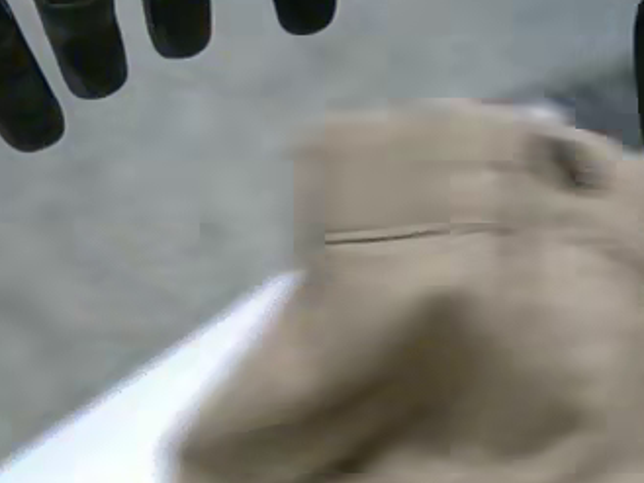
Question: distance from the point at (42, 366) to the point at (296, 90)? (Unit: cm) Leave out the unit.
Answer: 34.3

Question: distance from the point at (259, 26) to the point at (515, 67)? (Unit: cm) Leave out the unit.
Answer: 35.5

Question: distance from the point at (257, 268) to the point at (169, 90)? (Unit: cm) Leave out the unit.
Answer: 17.7

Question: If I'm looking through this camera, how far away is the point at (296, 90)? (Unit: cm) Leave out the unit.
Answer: 74.6

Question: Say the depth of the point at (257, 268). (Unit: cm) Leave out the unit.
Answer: 72.6

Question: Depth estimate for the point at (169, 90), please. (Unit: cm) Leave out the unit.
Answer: 66.9

